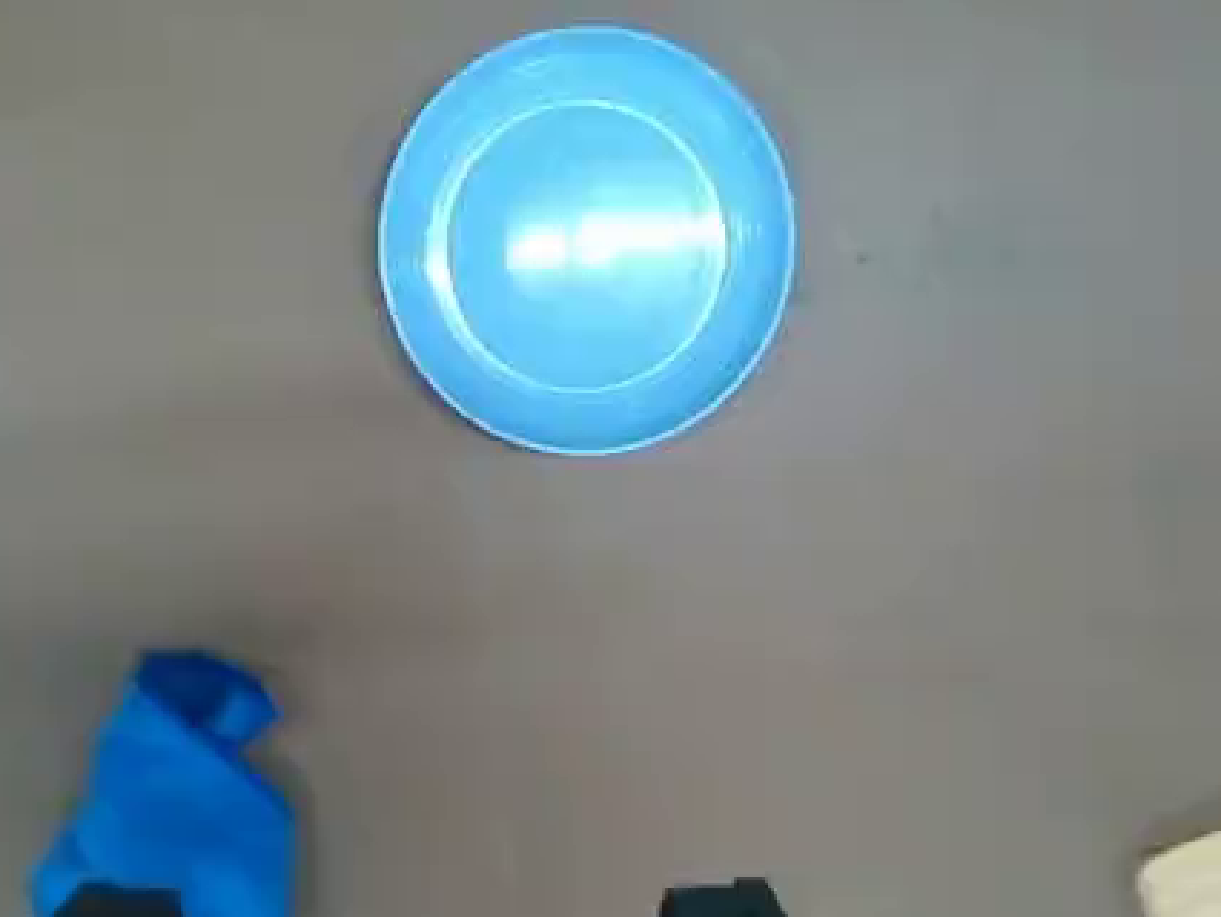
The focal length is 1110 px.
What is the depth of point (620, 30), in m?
0.506
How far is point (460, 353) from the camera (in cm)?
54.7
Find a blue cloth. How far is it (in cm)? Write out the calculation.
Position in the image: (176, 815)
Endpoints: (91, 780), (290, 875)
Size in pixels = sqrt((290 - 91)^2 + (875 - 780)^2) = 221 px
Physical size ≈ 11.3 cm
Depth = focal length * physical size / size in pixels = 1110 * 11.3 / 221 = 56.8 cm
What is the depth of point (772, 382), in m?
0.565
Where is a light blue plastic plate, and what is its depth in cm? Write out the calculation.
Position in the image: (589, 213)
Endpoints: (437, 391), (735, 93)
Size in pixels = sqrt((735 - 437)^2 + (391 - 93)^2) = 421 px
Physical size ≈ 19.8 cm
Depth = focal length * physical size / size in pixels = 1110 * 19.8 / 421 = 52.2 cm
